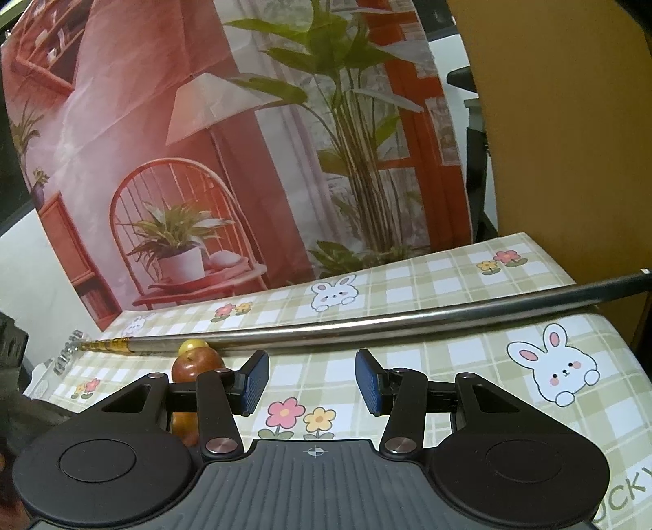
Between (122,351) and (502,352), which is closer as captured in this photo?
(502,352)

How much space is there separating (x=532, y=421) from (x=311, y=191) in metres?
0.628

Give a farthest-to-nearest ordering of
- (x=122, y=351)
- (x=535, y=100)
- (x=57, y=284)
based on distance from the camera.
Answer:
(x=57, y=284), (x=122, y=351), (x=535, y=100)

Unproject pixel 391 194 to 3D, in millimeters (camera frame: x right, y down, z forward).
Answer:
(166, -190, 608)

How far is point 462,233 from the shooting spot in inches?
24.53

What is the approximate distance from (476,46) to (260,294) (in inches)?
22.11

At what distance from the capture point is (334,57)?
1.570ft

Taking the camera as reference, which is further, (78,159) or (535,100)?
(78,159)

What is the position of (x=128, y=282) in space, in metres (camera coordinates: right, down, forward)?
(-0.567, -0.006, 0.813)

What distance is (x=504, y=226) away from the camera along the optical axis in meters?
0.455

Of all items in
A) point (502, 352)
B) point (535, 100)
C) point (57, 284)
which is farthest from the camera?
point (57, 284)

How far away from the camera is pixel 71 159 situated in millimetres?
612

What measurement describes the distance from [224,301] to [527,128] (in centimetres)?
59.6

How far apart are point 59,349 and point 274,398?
1480mm

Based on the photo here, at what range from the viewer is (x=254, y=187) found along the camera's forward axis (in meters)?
0.643

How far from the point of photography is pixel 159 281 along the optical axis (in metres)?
0.798

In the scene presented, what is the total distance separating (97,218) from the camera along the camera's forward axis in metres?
0.703

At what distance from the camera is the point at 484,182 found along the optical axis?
2.573ft

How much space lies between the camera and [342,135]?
0.563 meters

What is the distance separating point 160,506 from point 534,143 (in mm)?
499

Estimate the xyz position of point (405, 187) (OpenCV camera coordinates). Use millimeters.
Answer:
(193, -203, 596)

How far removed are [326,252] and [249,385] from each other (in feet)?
2.009

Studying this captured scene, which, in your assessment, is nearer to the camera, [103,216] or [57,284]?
[103,216]
